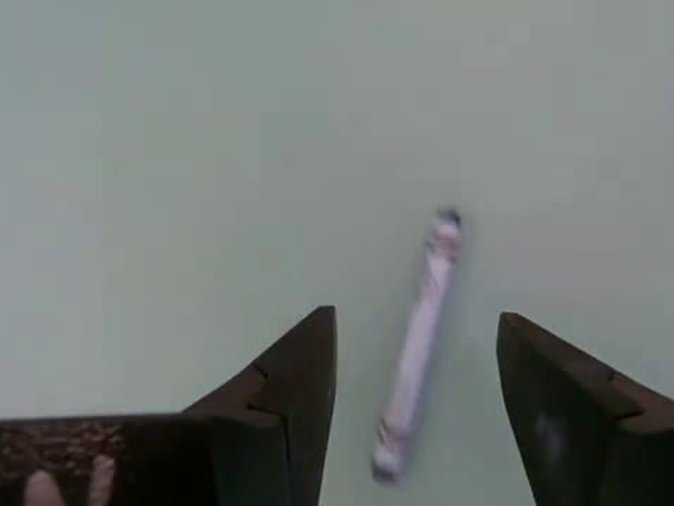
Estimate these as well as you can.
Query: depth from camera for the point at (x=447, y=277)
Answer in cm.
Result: It's 15.2cm away.
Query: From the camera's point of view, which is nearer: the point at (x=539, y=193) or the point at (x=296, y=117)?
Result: Should be the point at (x=539, y=193).
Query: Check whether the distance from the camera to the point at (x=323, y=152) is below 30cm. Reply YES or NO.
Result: YES
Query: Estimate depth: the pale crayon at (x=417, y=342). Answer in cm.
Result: Looks like 15.3cm.
